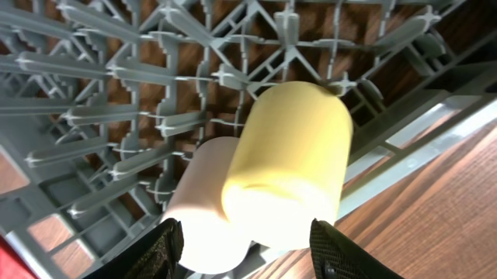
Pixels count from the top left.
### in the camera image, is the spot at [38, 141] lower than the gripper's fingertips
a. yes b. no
b

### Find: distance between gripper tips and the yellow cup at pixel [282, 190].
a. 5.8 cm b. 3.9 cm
b

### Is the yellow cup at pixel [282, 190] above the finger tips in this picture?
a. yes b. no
a

